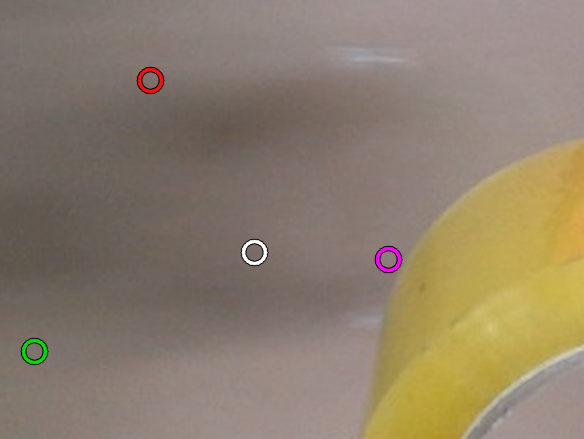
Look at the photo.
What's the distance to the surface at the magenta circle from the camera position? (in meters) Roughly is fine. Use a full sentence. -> The camera is separated from the surface at the magenta circle by 0.40 m.
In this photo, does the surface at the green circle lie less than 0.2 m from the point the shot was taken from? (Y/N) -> N
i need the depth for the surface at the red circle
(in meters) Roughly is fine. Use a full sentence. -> Looking through the camera, the surface at the red circle is about 0.36 m away.
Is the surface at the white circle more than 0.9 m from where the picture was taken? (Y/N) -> N
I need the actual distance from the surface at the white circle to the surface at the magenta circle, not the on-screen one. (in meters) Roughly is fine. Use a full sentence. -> distance from the surface at the white circle to the surface at the magenta circle is roughly 0.06 m
